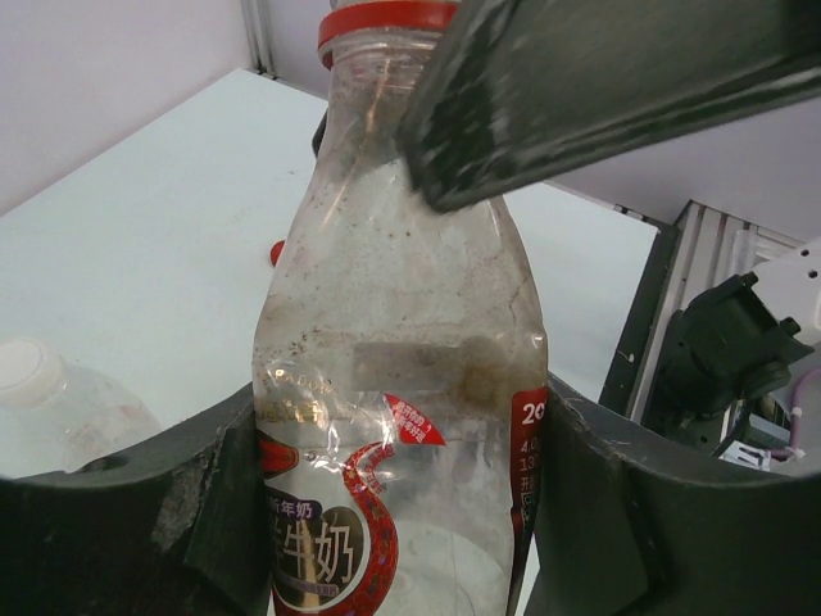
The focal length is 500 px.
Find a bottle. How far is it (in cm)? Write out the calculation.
Position in the image: (400, 343)
Edge pixels: (263, 308), (539, 308)
Size in pixels = 539 - 263 = 276 px
Real size ≈ 6.1 cm
Distance from the camera = focal length · real size / size in pixels = 500 · 6.1 / 276 = 11.1 cm
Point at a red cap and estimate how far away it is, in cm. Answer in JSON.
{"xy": [423, 19], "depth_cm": 9.7}
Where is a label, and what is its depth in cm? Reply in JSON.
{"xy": [529, 404], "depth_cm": 11.1}
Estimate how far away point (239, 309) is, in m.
0.538
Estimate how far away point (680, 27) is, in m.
0.073
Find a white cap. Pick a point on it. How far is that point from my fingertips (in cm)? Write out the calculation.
Where the fingertips would meet: pixel (408, 371), depth ≈ 14.9 cm
White cap: pixel (30, 366), depth ≈ 24.4 cm
Forward = object depth - fingertip depth = 24.4 - 14.9 = 9.5 cm
Right of the fingertips ≈ -18.8 cm
Down from the fingertips ≈ 0.9 cm
Straight-line distance = √(forward² + right² + down²) = √(9.5² + (-18.8)² + 0.9²) = 21.1 cm
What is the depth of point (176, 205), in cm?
62.2
